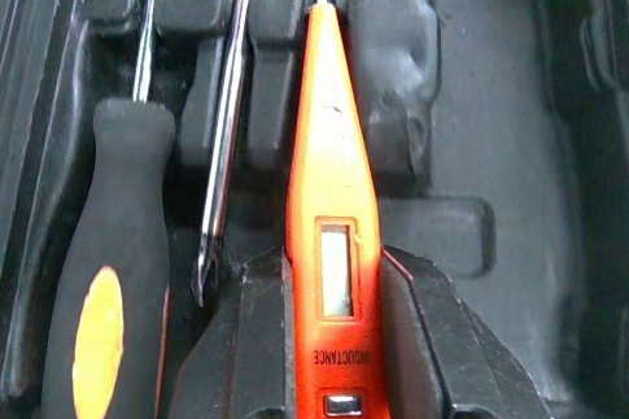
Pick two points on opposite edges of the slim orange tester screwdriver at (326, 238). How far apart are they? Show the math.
Real size ≈ 1.6 cm
Edge pixels: (286, 240), (378, 237)
Size in pixels = √((378 - 286)² + (240 - 237)²) = 92 px
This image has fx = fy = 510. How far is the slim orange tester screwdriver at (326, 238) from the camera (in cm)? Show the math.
Depth = focal length × real size / size in pixels = 510 × 1.6 / 92 = 8.9 cm
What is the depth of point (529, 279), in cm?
11.7
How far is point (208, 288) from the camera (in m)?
0.108
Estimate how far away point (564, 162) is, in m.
0.121
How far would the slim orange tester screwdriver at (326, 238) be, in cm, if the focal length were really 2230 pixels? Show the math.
Depth = focal length × real size / size in pixels = 2230 × 1.6 / 92 = 38.8 cm
